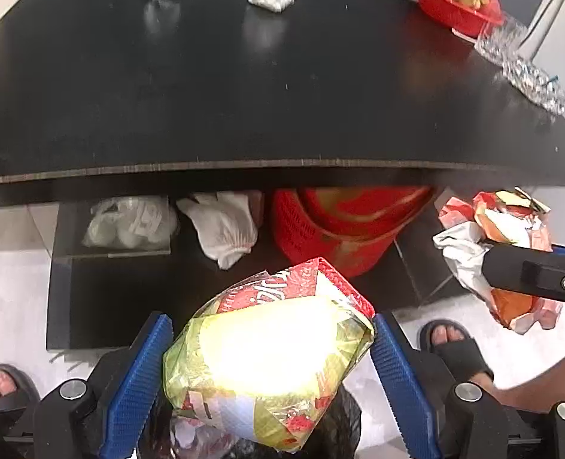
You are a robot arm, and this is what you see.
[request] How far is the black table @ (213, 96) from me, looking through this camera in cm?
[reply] Looks like 24.8 cm.
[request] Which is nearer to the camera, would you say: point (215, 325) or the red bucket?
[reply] That's point (215, 325).
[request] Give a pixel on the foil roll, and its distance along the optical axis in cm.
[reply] I can't see the foil roll here.
